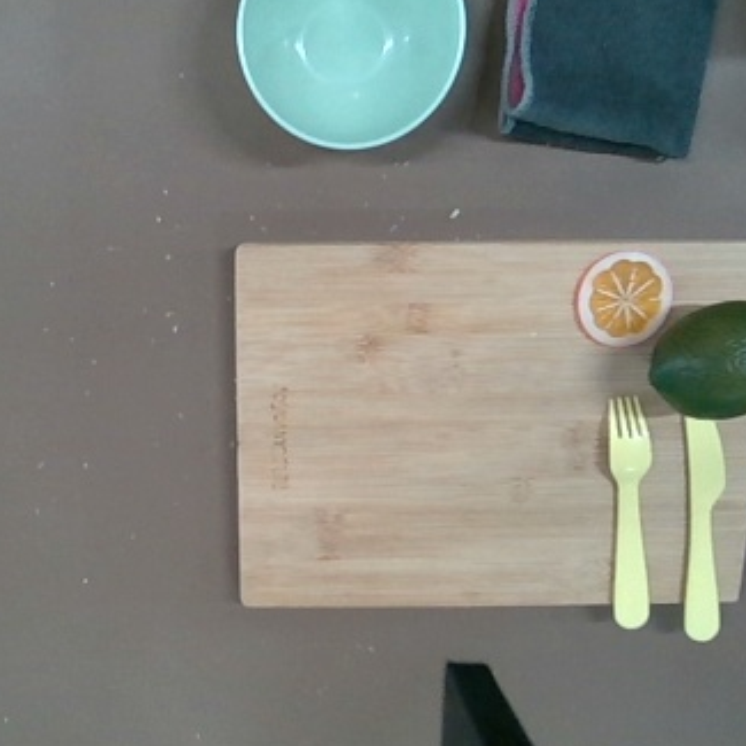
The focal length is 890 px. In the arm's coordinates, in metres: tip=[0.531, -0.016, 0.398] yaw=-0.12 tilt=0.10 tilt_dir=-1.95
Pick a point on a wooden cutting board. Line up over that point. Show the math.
Wooden cutting board: at (423, 389)
Spot straight below the gripper: (241, 323)
Gap right in the image ≈ 0.112 m
Gap up in the image ≈ -0.042 m
Image right, in the arm's axes = (cos(yaw), sin(yaw)) = (cos(-0.12), sin(-0.12)) = (0.993, -0.120)
Image up, in the arm's axes = (-sin(yaw), cos(yaw)) = (0.120, 0.993)
Move = gap right × image right + gap up × image up = 0.112 × (0.993, -0.120) + (-0.042) × (0.120, 0.993) = (0.106, -0.055) m
New position = tip + move = (0.531, -0.016) + (0.106, -0.055) = (0.637, -0.071) m
Distance to move = √(0.106² + (-0.055)²) = 0.119 m
Lined up before the move (within 0.02 m)? 0.119 ≥ 0.02, so no
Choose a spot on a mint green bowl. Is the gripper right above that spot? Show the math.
Mint green bowl: at (352, 17)
Spot straight below the gripper: (241, 323)
Gap right in the image ≈ 0.065 m
Gap up in the image ≈ 0.176 m
Image right, in the arm's axes = (cos(yaw), sin(yaw)) = (cos(-0.12), sin(-0.12)) = (0.993, -0.120)
Image up, in the arm's axes = (-sin(yaw), cos(yaw)) = (0.120, 0.993)
Move = gap right × image right + gap up × image up = 0.065 × (0.993, -0.120) + 0.176 × (0.120, 0.993) = (0.086, 0.167) m
New position = tip + move = (0.531, -0.016) + (0.086, 0.167) = (0.617, 0.151) m
Distance to move = √(0.086² + 0.167²) = 0.188 m
Lined up (within 0.02 m)? 0.188 ≥ 0.02, so no
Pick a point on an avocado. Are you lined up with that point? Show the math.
Avocado: at (726, 361)
Spot straight below the gripper: (241, 323)
Gap right in the image ≈ 0.267 m
Gap up in the image ≈ -0.013 m
Image right, in the arm's axes = (cos(yaw), sin(yaw)) = (cos(-0.12), sin(-0.12)) = (0.993, -0.120)
Image up, in the arm's axes = (-sin(yaw), cos(yaw)) = (0.120, 0.993)
Move = gap right × image right + gap up × image up = 0.267 × (0.993, -0.120) + (-0.013) × (0.120, 0.993) = (0.264, -0.045) m
New position = tip + move = (0.531, -0.016) + (0.264, -0.045) = (0.795, -0.061) m
Distance to move = √(0.264² + (-0.045)²) = 0.268 m
Lined up (within 0.02 m)? 0.268 ≥ 0.02, so no
